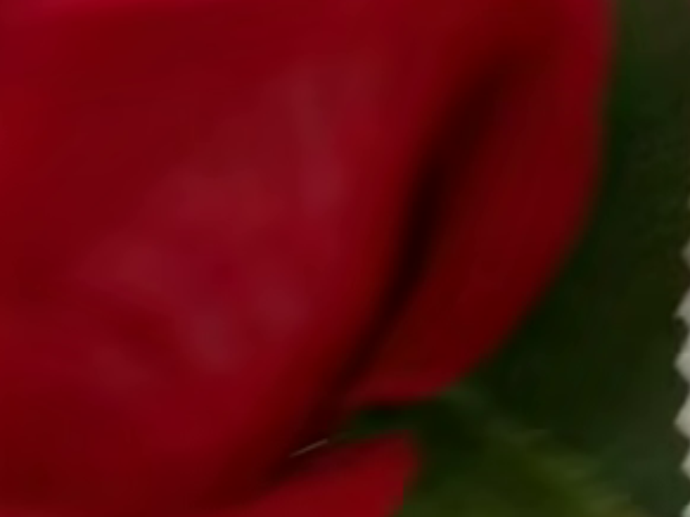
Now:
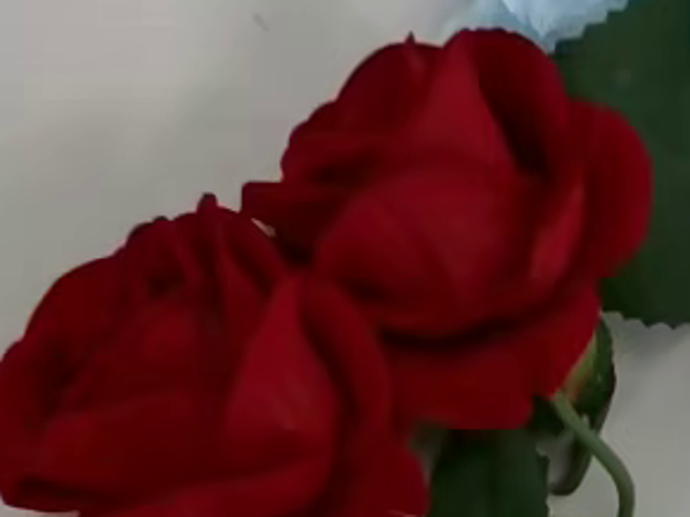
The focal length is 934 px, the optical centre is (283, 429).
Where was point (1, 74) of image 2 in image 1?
out of view
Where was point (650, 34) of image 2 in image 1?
out of view
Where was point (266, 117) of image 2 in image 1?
out of view
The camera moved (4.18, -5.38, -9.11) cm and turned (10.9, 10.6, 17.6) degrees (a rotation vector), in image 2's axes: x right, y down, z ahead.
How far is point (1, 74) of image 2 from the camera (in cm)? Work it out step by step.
Match in image 1: out of view, so can't triangulate
Depth ≈ 22.1 cm
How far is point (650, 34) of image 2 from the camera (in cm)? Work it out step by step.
Match in image 1: out of view, so can't triangulate
Depth ≈ 23.3 cm
